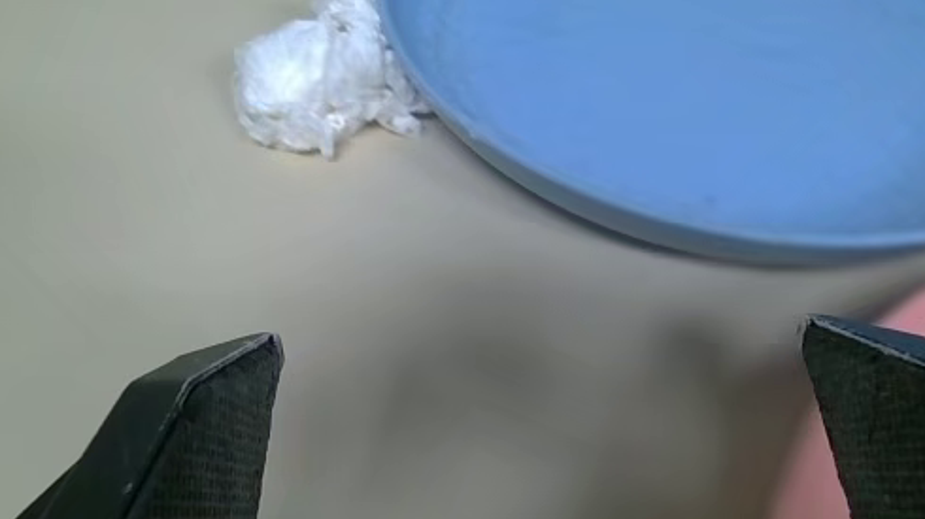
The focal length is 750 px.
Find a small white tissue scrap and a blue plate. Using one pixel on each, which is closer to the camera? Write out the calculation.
Small white tissue scrap: pixel (318, 78), depth ≈ 19.5 cm
Blue plate: pixel (746, 59), depth ≈ 22.0 cm
Depths: 19.5 < 22.0
Closer to the camera: small white tissue scrap
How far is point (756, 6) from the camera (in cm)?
23.5
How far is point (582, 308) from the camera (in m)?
0.171
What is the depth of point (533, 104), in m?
0.203
